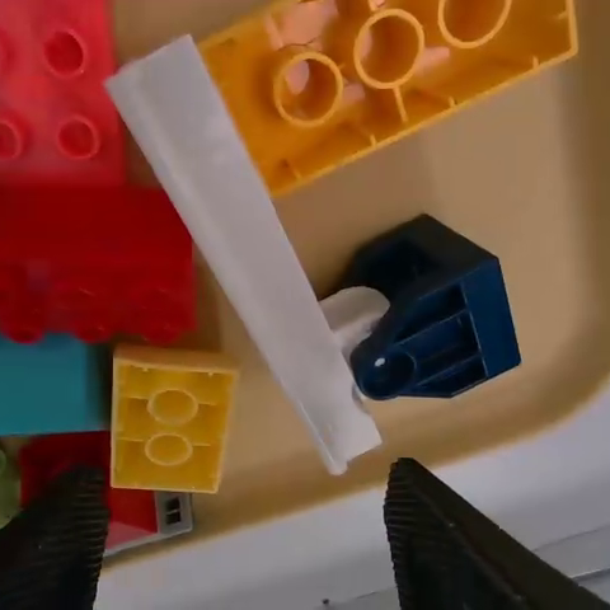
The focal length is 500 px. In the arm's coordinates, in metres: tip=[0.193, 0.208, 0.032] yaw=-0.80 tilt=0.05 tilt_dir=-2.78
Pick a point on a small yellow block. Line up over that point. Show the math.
Small yellow block: pixel (172, 420)
Spot straight below the gripper: (250, 377)
Gap right in the image ≈ -0.020 m
Gap up in the image ≈ -0.012 m
Image right, in the arm's axes = (cos(yaw), sin(yaw)) = (cos(-0.80), sin(-0.80)) = (0.697, -0.717)
Image up, in the arm's axes = (-sin(yaw), cos(yaw)) = (0.717, 0.697)
Move = gap right · image right + gap up · image up = -0.020 · (0.697, -0.717) + (-0.012) · (0.717, 0.697) = (-0.023, 0.006) m
New position = tip + move = (0.193, 0.208) + (-0.023, 0.006) = (0.170, 0.214) m
Distance to move = √((-0.023)² + 0.006²) = 0.024 m
Lined up before the move (within 0.02 m)? 0.024 ≥ 0.02, so no
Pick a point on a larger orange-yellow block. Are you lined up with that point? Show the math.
Larger orange-yellow block: pixel (376, 81)
Spot straight below the gripper: (250, 377)
Gap right in the image ≈ 0.025 m
Gap up in the image ≈ 0.068 m
Image right, in the arm's axes = (cos(yaw), sin(yaw)) = (cos(-0.80), sin(-0.80)) = (0.697, -0.717)
Image up, in the arm's axes = (-sin(yaw), cos(yaw)) = (0.717, 0.697)
Move = gap right · image right + gap up · image up = 0.025 · (0.697, -0.717) + 0.068 · (0.717, 0.697) = (0.066, 0.029) m
New position = tip + move = (0.193, 0.208) + (0.066, 0.029) = (0.259, 0.237) m
Distance to move = √(0.066² + 0.029²) = 0.072 m
Lined up (within 0.02 m)? 0.072 ≥ 0.02, so no
